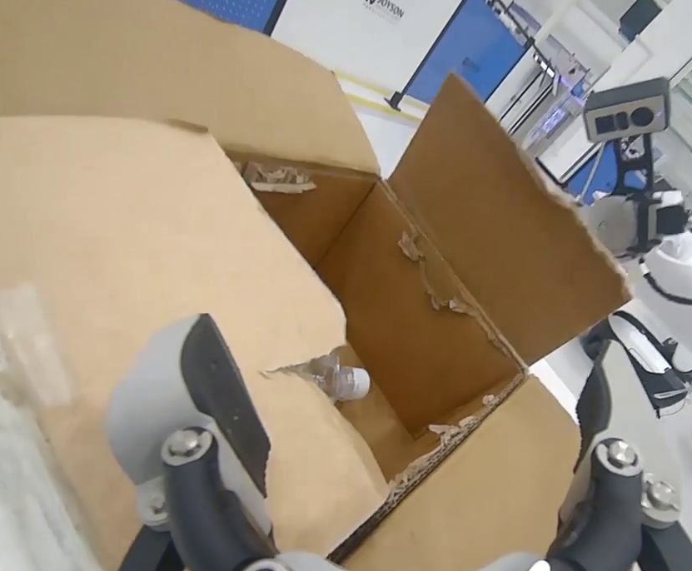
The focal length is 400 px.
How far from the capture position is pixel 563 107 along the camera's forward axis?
5413 millimetres

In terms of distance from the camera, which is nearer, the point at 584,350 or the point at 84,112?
the point at 84,112

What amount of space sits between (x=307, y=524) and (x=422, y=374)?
0.907ft

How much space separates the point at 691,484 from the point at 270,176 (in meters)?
3.284

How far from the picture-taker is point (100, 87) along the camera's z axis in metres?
0.236

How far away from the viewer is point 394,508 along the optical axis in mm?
171

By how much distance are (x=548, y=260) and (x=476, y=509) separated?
21.4cm

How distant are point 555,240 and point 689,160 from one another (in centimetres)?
926.8

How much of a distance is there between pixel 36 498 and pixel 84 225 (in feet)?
0.573

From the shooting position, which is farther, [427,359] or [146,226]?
[427,359]

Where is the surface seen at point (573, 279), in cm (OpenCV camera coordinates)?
(18.6, -0.7, 30.7)

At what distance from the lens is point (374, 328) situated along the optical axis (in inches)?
16.85

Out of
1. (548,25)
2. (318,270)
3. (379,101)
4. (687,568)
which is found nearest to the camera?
(687,568)

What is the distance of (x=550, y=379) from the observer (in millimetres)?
691

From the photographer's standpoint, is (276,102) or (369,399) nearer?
(276,102)

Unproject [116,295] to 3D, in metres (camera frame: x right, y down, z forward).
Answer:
(-0.089, 0.004, 0.168)

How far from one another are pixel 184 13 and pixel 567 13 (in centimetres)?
859.1

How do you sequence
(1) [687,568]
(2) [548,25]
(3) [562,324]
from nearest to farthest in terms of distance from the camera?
(1) [687,568] → (3) [562,324] → (2) [548,25]

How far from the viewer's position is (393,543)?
15.9 centimetres

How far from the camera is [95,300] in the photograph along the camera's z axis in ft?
0.535

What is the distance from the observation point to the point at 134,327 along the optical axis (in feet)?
0.534

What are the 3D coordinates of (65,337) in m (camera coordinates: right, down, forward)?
(-0.098, 0.018, 0.150)

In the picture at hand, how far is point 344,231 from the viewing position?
1.437 feet
